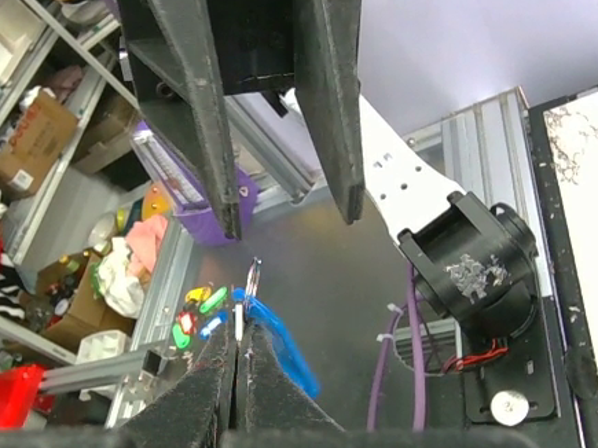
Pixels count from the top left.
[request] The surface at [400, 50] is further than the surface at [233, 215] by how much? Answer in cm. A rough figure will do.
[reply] 50 centimetres
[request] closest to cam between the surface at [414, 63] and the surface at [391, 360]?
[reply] the surface at [391, 360]
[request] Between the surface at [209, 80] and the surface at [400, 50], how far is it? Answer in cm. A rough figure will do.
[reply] 54 centimetres
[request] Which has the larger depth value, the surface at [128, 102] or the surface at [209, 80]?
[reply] the surface at [128, 102]
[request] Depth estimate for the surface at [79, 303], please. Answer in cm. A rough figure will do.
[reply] 194 centimetres
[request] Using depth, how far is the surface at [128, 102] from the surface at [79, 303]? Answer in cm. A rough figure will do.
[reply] 111 centimetres
